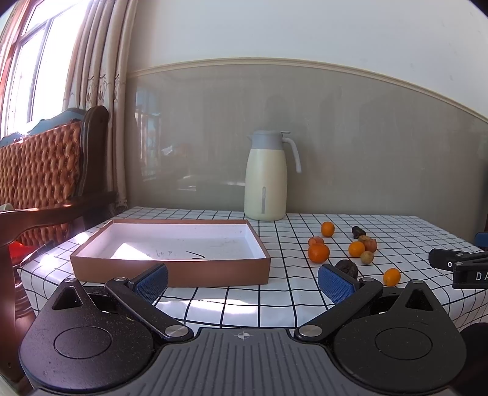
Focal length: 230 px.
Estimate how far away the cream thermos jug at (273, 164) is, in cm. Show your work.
Actual span: about 27.0 cm
Edge pixels: (269, 220), (277, 131)
Span in the image = sqrt((277 - 269)^2 + (220 - 131)^2) = 89 px
Distance from the camera = focal length * actual span / span in the image = 230 * 27.0 / 89 = 69.8 cm
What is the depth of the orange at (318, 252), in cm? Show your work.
Actual span: about 3.8 cm
Edge pixels: (318, 243), (318, 263)
Span in the image = 263 - 243 = 20 px
Distance from the camera = focal length * actual span / span in the image = 230 * 3.8 / 20 = 43.7 cm
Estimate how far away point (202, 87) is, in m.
0.747
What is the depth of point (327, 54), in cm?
69.3
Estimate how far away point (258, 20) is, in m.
0.678
